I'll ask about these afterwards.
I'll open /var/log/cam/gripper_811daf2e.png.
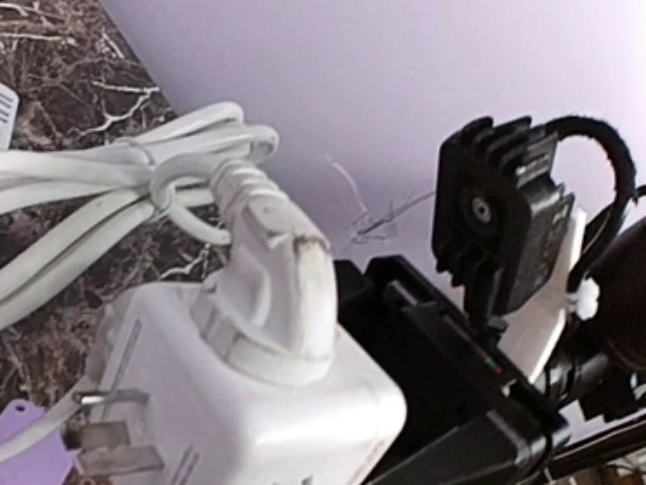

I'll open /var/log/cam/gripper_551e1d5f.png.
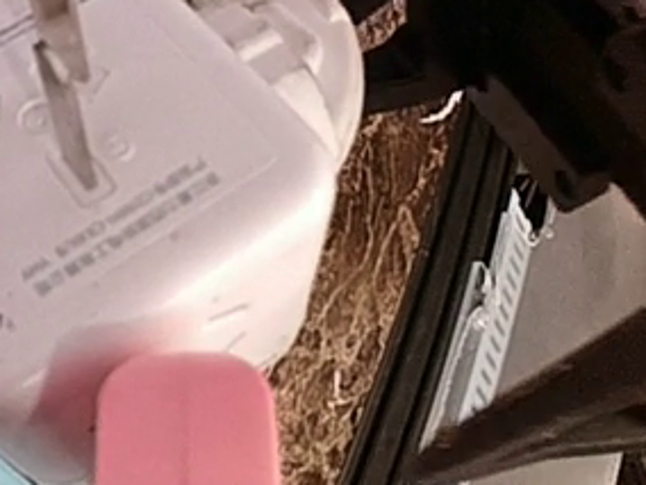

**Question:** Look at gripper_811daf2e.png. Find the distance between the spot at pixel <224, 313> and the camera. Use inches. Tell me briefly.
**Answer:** 4.9 inches or so.

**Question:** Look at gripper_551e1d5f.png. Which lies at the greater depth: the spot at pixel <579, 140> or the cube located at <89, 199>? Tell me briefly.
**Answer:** My answer is the spot at pixel <579, 140>.

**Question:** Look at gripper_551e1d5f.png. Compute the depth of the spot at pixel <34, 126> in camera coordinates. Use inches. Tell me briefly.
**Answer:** I'd estimate 3.6 inches.

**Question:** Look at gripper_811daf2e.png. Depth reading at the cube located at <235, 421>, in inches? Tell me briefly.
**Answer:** Estimated at 4.5 inches.

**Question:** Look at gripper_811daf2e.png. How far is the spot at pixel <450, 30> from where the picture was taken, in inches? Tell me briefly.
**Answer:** Its depth is about 25.3 inches.

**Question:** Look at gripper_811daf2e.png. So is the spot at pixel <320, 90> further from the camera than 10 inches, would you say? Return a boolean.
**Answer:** true

